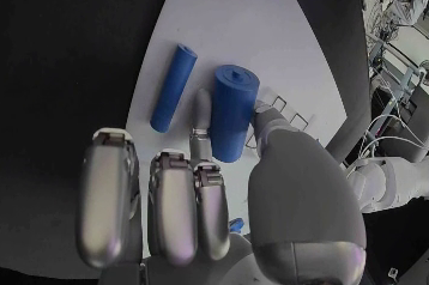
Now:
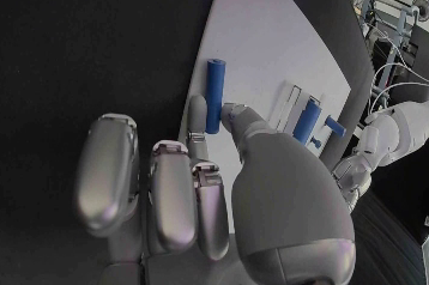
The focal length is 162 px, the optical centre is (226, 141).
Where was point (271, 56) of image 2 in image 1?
[270, 59]
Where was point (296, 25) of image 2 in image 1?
[305, 36]
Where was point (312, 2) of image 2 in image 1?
[327, 19]
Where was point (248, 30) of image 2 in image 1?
[251, 21]
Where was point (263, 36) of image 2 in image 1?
[266, 33]
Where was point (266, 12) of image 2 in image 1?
[275, 9]
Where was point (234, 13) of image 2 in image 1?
out of view
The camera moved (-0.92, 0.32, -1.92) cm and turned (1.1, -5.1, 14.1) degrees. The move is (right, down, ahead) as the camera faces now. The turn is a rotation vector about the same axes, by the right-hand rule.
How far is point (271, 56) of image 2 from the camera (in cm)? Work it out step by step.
In image 1: (270, 59)
Lens distortion: too large to triangulate
Depth by eye ≈ 15.7 cm
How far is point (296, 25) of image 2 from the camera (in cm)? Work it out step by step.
In image 1: (305, 36)
Lens distortion: too large to triangulate
Depth by eye ≈ 15.6 cm
